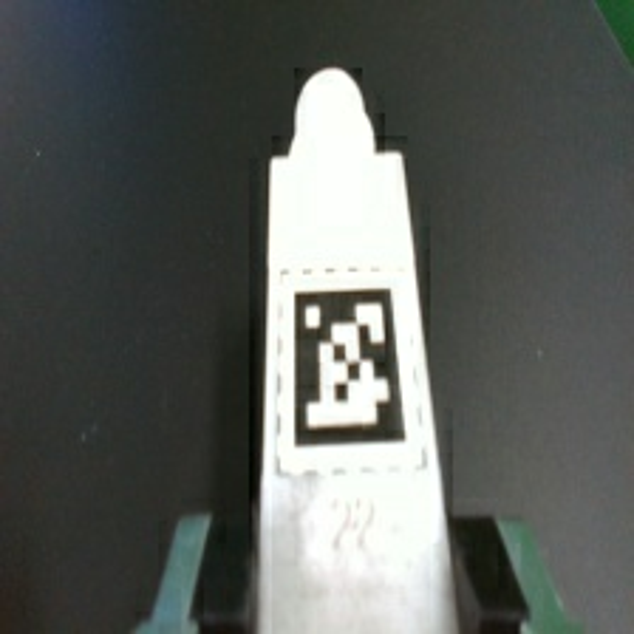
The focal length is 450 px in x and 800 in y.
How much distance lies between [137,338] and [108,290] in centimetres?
1.4

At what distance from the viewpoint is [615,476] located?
0.357ft

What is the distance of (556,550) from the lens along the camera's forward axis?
0.102 metres

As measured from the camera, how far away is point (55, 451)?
0.360 feet

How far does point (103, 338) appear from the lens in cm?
12.2

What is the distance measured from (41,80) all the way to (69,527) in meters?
0.102

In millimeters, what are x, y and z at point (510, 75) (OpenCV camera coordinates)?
(69, -49, 163)

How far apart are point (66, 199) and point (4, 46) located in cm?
6.0

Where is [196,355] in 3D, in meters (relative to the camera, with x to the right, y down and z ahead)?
(-0.033, 0.007, 0.120)

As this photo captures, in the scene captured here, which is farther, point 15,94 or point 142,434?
point 15,94

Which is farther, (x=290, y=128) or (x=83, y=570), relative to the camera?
(x=290, y=128)

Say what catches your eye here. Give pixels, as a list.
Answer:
- leg [346, 312]

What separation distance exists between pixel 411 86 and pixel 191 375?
9.7cm

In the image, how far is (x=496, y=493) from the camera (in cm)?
10.7

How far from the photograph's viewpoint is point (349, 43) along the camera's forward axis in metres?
0.169

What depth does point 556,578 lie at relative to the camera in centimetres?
10.0

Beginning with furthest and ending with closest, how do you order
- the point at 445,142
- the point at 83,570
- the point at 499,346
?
the point at 445,142
the point at 499,346
the point at 83,570

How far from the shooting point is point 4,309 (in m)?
0.125
